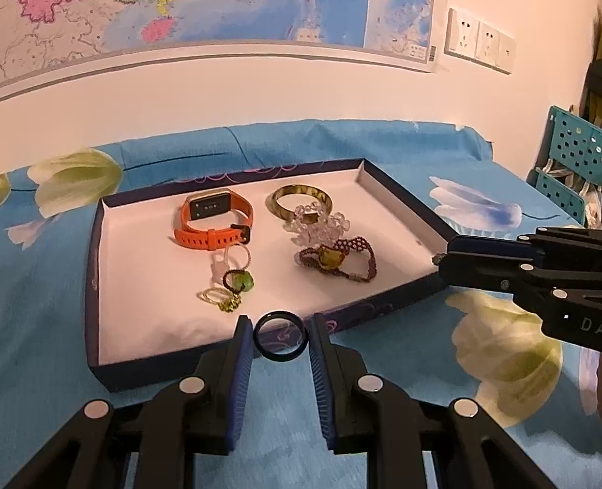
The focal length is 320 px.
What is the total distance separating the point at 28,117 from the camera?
0.803ft

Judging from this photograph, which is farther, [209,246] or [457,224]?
[457,224]

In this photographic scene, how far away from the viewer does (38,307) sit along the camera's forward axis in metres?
0.179

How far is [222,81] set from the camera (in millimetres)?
340

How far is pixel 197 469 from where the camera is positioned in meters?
0.127

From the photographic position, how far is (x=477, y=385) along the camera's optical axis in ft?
0.592

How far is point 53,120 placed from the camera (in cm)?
26.6

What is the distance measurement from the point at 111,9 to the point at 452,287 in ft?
1.447

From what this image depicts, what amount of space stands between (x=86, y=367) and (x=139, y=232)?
0.140 m

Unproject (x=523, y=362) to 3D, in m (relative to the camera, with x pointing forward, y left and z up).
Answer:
(0.193, -0.177, -0.092)

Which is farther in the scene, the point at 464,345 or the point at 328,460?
the point at 464,345

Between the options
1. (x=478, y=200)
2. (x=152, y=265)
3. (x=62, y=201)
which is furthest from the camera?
(x=478, y=200)

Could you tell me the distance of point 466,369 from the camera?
0.626ft

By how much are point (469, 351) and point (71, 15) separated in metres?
0.491

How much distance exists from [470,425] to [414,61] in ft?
1.705

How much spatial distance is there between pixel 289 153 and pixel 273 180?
9.4 cm

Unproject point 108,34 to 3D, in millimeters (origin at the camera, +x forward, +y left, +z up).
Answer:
(243, 204, 230)

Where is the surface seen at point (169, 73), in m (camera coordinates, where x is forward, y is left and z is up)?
(0.306, 0.148, 0.198)

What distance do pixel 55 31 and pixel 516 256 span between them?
45.4 centimetres

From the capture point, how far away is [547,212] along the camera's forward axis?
0.394 meters

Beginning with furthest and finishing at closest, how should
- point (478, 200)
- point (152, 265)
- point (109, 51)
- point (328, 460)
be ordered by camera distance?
point (478, 200) → point (109, 51) → point (152, 265) → point (328, 460)

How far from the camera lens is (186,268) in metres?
0.237

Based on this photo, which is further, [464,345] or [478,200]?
[478,200]
